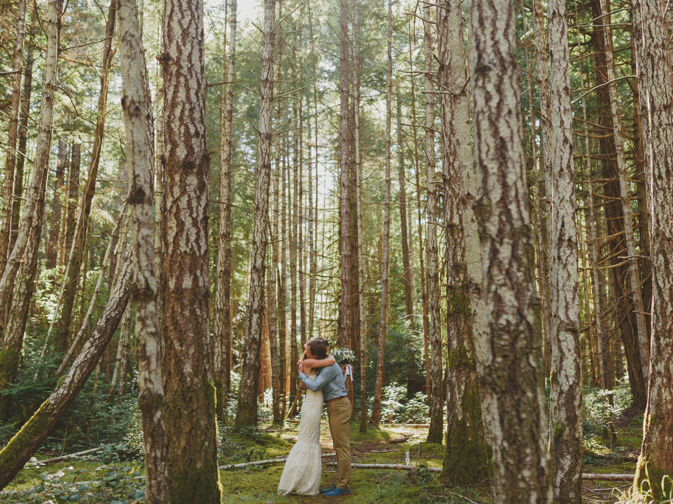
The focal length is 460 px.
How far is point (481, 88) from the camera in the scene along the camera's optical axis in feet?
8.66

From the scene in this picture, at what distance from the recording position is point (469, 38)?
268cm

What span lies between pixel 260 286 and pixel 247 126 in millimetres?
10817

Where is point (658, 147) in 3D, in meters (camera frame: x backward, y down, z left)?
(-4.97, -1.12, -3.45)

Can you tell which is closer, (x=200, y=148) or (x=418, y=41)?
(x=200, y=148)

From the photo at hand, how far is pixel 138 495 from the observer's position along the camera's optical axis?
125 inches

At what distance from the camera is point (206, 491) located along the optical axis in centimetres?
345

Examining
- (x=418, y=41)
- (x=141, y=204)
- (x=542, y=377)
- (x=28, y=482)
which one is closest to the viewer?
(x=542, y=377)

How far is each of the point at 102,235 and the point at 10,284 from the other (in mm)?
11585

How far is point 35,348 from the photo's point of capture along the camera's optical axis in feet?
31.2

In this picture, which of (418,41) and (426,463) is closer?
(426,463)

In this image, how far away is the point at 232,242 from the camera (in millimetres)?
16873

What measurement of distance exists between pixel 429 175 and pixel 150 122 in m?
5.31

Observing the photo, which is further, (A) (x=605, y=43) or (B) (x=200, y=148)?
(A) (x=605, y=43)

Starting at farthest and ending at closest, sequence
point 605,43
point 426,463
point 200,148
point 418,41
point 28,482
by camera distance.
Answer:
point 418,41 > point 605,43 > point 426,463 > point 28,482 > point 200,148

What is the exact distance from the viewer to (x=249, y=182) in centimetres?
1785

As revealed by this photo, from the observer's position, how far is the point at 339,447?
5433 mm

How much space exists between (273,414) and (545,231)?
933cm

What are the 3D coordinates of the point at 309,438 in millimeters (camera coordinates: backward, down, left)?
(-5408, 2222, 319)

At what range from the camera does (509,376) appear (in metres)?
2.46

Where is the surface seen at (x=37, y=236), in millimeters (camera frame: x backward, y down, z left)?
(-5568, -194, 3717)

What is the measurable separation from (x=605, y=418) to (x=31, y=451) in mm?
8998

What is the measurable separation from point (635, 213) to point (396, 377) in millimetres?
10180
